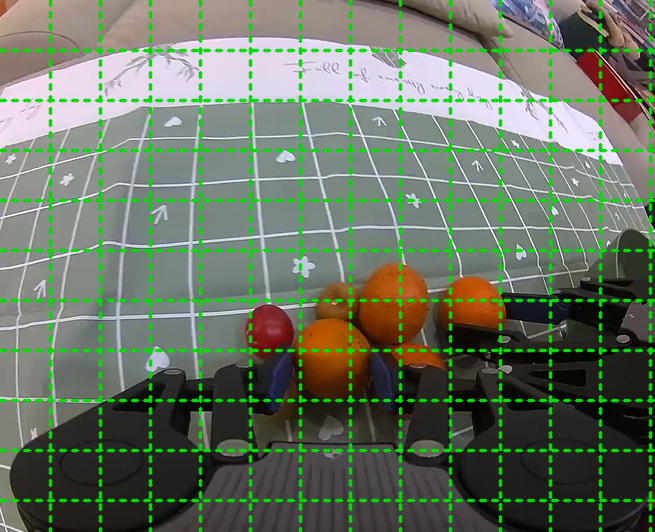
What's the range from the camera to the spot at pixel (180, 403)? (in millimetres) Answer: 80
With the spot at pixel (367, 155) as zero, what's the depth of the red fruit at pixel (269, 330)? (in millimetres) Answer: -96
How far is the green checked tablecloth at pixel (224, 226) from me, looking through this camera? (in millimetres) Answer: 208
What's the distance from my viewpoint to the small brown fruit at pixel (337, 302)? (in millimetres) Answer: 183
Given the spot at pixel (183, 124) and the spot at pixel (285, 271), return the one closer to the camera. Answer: spot at pixel (285, 271)
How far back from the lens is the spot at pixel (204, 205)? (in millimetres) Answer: 212
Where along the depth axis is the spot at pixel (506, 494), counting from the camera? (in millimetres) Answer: 41
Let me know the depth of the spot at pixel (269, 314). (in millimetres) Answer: 171
